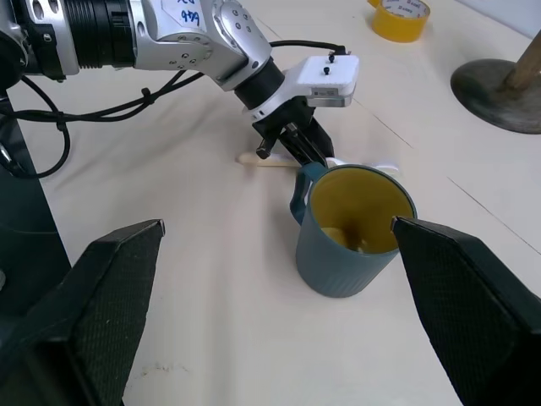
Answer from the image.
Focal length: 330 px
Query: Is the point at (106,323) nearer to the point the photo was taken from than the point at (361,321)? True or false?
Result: true
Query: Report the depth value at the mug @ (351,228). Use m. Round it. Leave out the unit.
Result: 0.31
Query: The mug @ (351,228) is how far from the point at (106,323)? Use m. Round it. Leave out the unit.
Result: 0.27
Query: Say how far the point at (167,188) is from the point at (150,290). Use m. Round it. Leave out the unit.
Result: 0.28
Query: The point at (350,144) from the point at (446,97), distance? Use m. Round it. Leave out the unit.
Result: 0.19
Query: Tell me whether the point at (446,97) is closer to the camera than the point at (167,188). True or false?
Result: false
